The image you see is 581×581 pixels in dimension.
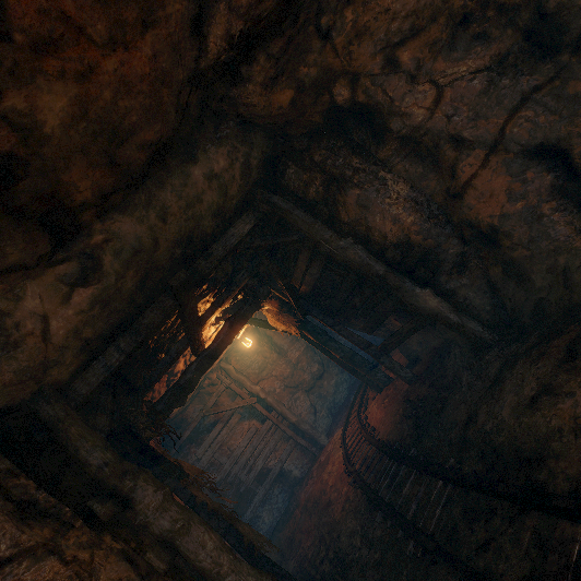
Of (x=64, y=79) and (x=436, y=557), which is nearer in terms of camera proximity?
(x=64, y=79)

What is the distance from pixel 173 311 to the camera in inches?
199

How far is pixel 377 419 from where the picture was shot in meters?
8.51

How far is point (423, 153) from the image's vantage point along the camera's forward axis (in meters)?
5.21

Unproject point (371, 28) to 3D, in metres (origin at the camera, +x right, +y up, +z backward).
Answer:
(1.02, 3.31, -4.27)

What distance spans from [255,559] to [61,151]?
21.0 ft

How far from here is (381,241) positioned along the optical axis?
5603 millimetres

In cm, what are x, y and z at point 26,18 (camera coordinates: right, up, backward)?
(-175, 180, -216)

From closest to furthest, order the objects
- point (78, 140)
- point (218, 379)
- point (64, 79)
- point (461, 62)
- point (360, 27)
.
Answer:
1. point (64, 79)
2. point (78, 140)
3. point (360, 27)
4. point (461, 62)
5. point (218, 379)

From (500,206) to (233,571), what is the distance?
510cm

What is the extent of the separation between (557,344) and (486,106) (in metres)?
3.00

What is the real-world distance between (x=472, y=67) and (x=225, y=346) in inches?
249

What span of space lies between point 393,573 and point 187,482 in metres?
3.60

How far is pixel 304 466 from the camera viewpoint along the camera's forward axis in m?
11.8

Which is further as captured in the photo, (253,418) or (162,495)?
(253,418)

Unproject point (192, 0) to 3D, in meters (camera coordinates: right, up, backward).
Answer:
(-0.98, 2.90, -3.31)

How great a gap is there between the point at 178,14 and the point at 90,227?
96.7 inches

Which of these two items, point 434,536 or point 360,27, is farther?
point 360,27

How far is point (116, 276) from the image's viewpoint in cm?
424

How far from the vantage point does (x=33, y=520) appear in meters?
3.23

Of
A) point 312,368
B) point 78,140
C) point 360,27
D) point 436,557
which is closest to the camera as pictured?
point 78,140

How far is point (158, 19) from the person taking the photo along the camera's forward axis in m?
3.02

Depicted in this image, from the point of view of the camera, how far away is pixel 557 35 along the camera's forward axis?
393cm
